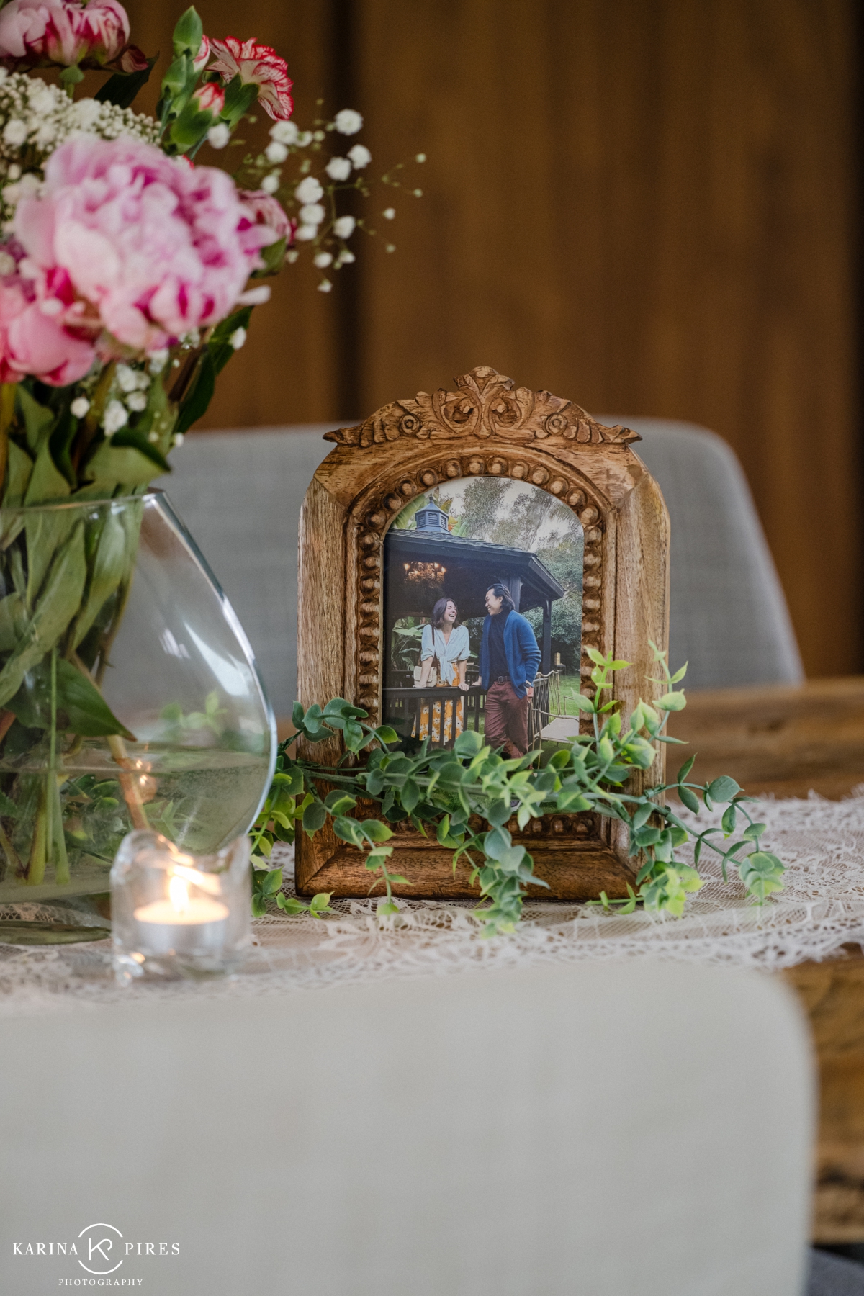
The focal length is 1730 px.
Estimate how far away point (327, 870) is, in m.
0.837
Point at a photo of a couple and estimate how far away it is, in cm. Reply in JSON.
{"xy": [482, 612], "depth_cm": 84.7}
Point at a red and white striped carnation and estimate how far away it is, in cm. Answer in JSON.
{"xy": [255, 73], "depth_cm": 77.5}
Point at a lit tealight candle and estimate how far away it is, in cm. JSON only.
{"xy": [184, 916], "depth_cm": 71.3}
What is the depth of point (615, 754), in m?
0.813
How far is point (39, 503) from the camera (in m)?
0.736
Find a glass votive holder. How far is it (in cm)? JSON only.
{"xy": [179, 909], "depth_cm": 71.4}
